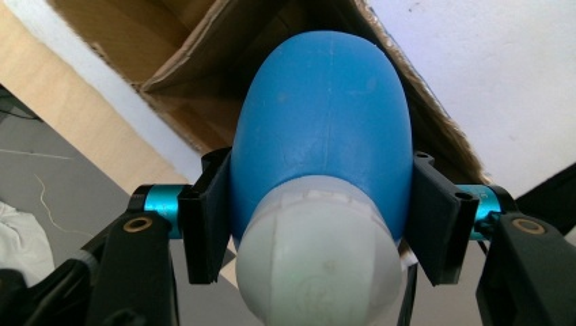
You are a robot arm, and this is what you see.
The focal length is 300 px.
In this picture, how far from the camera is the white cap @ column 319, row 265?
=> I'd estimate 2.3 in.
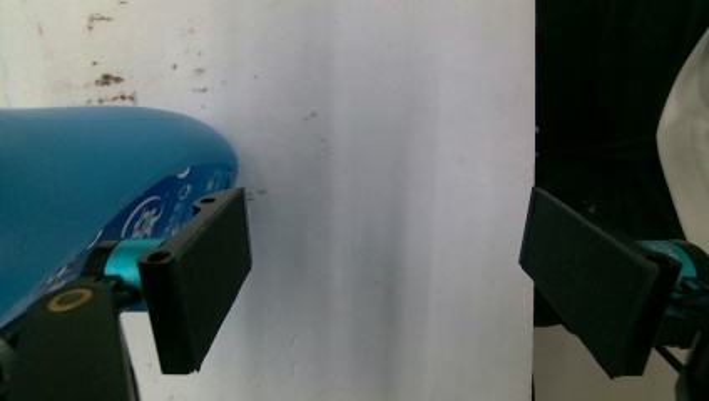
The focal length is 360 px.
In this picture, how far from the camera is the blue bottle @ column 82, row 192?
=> I'd estimate 4.1 in.
